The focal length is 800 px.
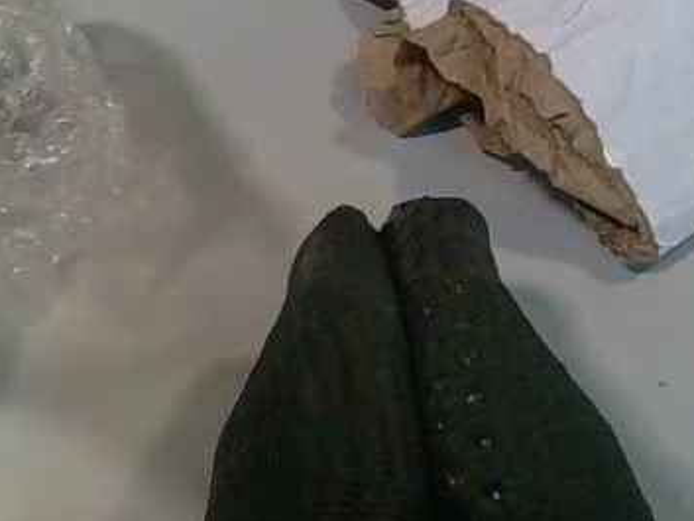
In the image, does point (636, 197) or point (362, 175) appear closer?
point (636, 197)

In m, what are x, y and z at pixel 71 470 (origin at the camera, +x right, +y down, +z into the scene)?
(-0.039, 0.029, 0.113)

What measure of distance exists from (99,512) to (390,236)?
5.4cm

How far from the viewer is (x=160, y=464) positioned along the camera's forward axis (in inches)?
4.46

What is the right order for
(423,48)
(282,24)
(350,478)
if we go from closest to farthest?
1. (350,478)
2. (423,48)
3. (282,24)

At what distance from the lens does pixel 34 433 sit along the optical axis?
11.7cm

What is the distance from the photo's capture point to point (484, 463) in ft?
0.208

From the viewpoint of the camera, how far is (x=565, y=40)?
0.135 metres

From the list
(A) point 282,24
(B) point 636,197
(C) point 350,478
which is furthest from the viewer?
(A) point 282,24

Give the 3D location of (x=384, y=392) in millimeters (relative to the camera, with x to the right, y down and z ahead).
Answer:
(3, 11, 68)

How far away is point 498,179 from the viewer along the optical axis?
14.7cm

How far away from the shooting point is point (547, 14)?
0.461 ft

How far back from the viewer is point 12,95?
114mm

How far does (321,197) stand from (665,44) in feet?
0.216

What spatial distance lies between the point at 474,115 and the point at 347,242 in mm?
63

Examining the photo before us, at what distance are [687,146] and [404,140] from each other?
0.052 metres

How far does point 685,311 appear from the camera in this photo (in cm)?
12.5

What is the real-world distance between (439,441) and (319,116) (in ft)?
0.351

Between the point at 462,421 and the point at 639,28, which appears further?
the point at 639,28

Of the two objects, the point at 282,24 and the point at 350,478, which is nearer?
the point at 350,478

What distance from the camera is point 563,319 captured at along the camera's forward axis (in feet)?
0.412

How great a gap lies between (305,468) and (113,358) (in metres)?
0.071

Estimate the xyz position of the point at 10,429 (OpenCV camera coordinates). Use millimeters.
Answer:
(-49, 25, 118)
